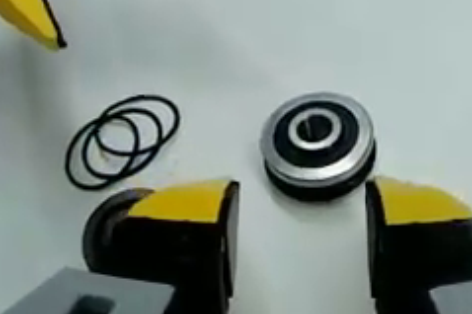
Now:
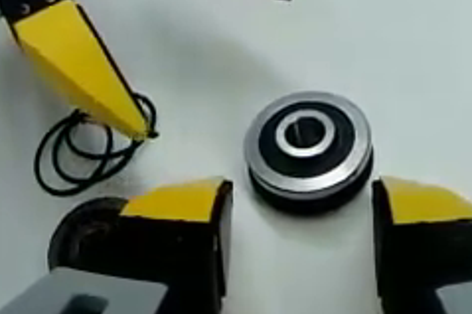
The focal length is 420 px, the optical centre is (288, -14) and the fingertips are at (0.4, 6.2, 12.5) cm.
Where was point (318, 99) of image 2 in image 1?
[327, 99]
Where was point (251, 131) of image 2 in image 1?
[267, 127]
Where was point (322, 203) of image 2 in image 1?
[330, 190]
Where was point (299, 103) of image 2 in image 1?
[309, 103]
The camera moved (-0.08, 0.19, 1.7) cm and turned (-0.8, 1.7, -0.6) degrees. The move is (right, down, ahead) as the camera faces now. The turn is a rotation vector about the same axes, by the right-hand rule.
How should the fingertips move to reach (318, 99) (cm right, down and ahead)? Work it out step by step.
In image 1: (327, 99)
Lens distortion: small
With the camera's turn undone = (327, 99) rotated by (0.8, -1.7, 0.6) degrees = (313, 93)
Disparity in y = 93 − 99 = -6 px, too small to triangulate
Estimated depth ≈ 14.2 cm
Right of the camera = (x − centre x) × depth / focal length = (318 − 288) × 14.2 / 420 = 1.0 cm
Down from the camera = (y − centre y) × depth / focal length = (99 − (-14)) × 14.2 / 420 = 3.8 cm
From the fingertips = (right, down, depth) − fingertips = (1.0, 3.8, 14.2) − (0.4, 6.2, 12.5) = (0.6, -2.4, 1.7) cm
Is that point where the fingertips would close? no
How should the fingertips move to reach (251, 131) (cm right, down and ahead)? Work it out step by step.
In image 1: (267, 127)
Lens distortion: too large to triangulate
Estimated depth ≈ 13.6 cm
Right of the camera ≈ -1.3 cm
Down from the camera ≈ 4.9 cm
From the fingertips = (right, down, depth) − fingertips = (-1.3, 4.9, 13.6) − (0.4, 6.2, 12.5) = (-1.7, -1.3, 1.1) cm
Is that point where the fingertips would close? maybe
